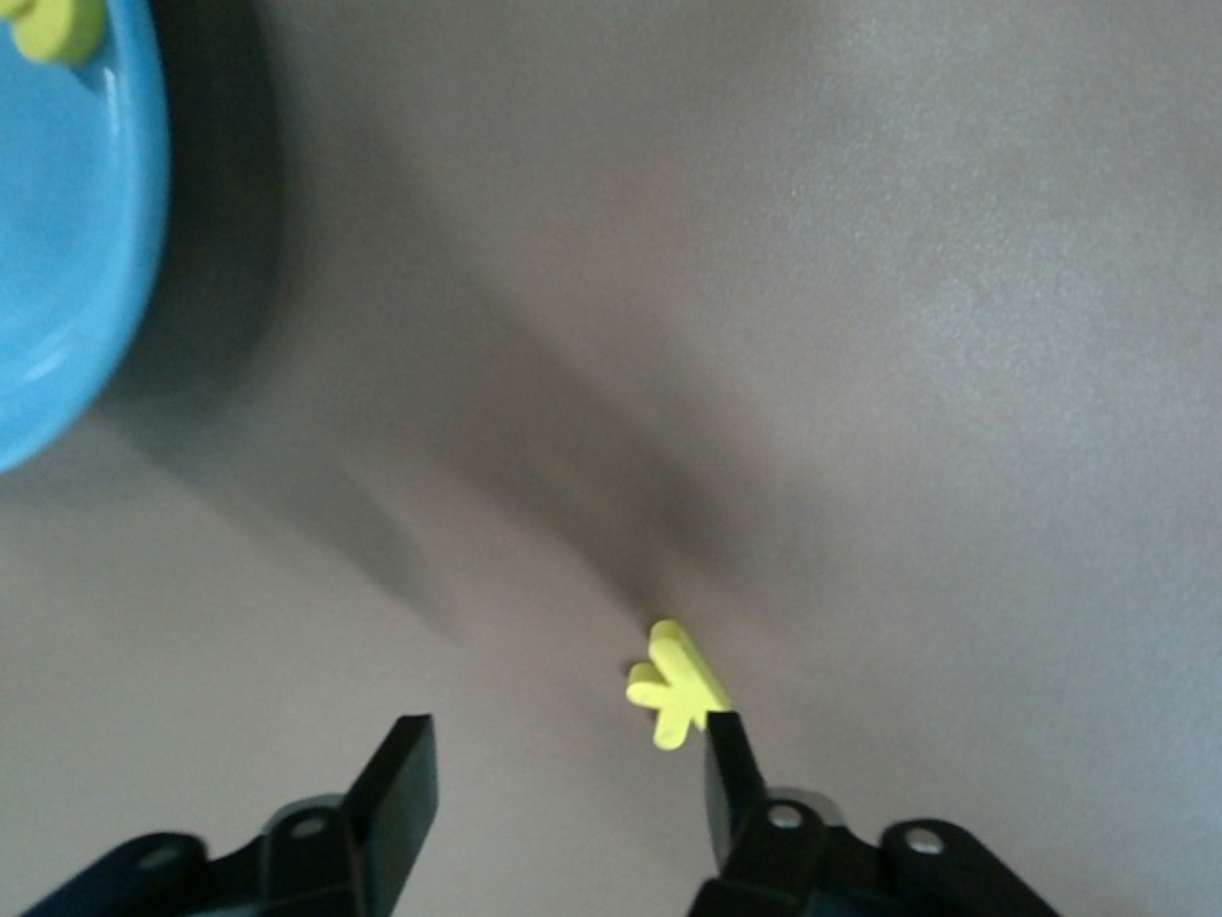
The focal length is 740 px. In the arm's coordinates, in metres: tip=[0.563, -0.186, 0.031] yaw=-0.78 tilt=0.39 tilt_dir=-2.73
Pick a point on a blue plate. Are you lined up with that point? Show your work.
Blue plate: at (83, 128)
Going straight down, the gripper lands at: (598, 639)
Error right in the image ≈ -0.103 m
Error up in the image ≈ 0.126 m
Image right, in the arm's axes = (cos(yaw), sin(yaw)) = (cos(-0.78), sin(-0.78)) = (0.711, -0.703)
Image up, in the arm's axes = (-sin(yaw), cos(yaw)) = (0.703, 0.711)
Move = error right × image right + error up × image up = -0.103 × (0.711, -0.703) + 0.126 × (0.703, 0.711) = (0.015, 0.162) m
Target = tip + move = (0.563, -0.186) + (0.015, 0.162) = (0.578, -0.024) m
Distance to move = √(0.015² + 0.162²) = 0.163 m
Lined up (within 0.02 m)? 0.163 ≥ 0.02, so no
